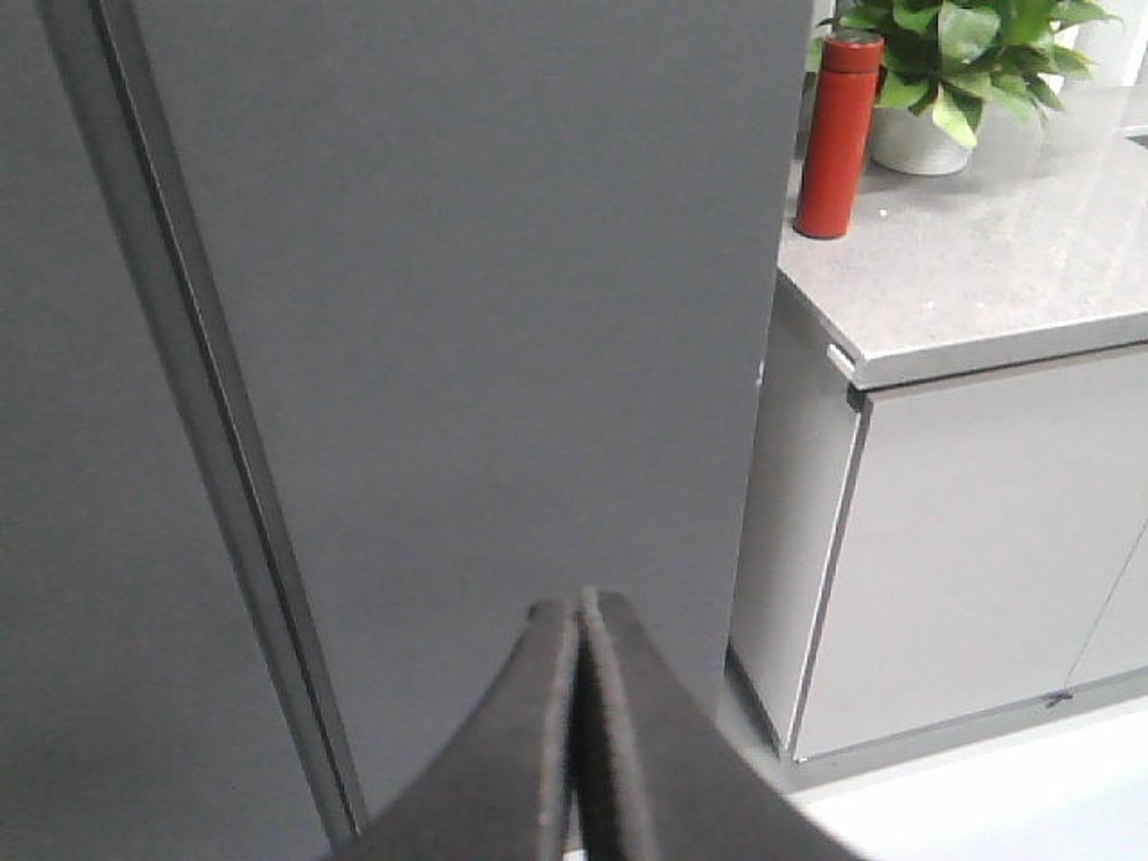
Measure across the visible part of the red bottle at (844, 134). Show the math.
Actual size ~ 6.0 cm
Opposite edges: (811, 129), (866, 138)
Size in pixels = sqrt((866 - 811)**2 + (138 - 129)**2) = 56 px
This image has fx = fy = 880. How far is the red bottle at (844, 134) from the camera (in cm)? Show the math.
Distance = focal length * actual size / size in pixels = 880 * 6.0 / 56 = 94.3 cm
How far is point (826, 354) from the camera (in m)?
0.934
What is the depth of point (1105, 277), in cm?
95.8
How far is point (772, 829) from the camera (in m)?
0.065
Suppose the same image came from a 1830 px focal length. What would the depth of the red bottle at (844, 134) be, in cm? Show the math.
Distance = focal length * actual size / size in pixels = 1830 * 6.0 / 56 = 196.1 cm
